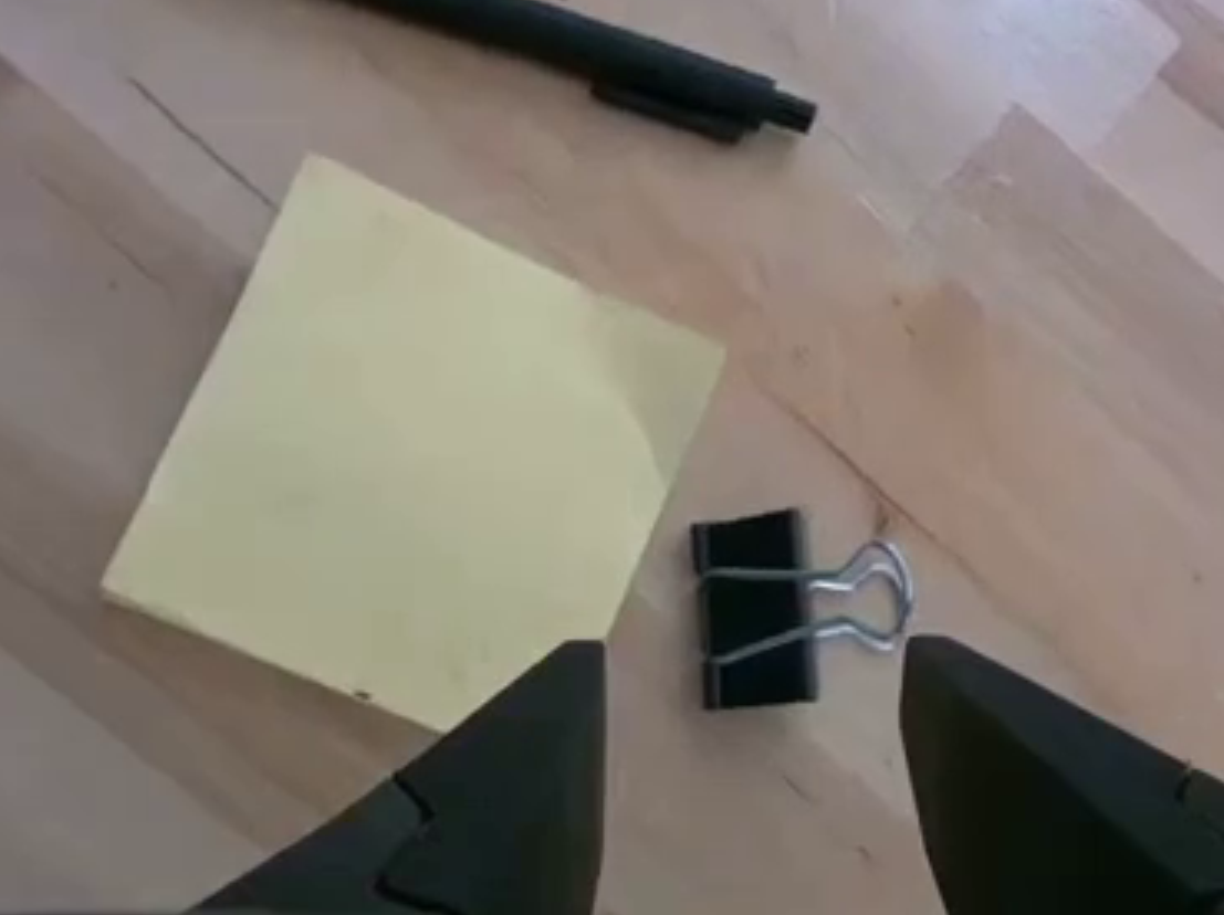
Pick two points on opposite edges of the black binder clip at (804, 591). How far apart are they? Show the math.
True size: about 3.1 cm
Opposite edges: (798, 513), (813, 698)
Apparent size = sqrt((813 - 798)^2 + (698 - 513)^2) = 186 px
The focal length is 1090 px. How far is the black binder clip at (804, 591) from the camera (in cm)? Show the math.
Distance from the camera = focal length * true size / apparent size = 1090 * 3.1 / 186 = 18.2 cm
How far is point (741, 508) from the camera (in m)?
0.196
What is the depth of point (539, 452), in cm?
17.7
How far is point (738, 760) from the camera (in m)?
0.187
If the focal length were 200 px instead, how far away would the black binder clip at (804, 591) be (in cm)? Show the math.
Distance from the camera = focal length * true size / apparent size = 200 * 3.1 / 186 = 3.3 cm
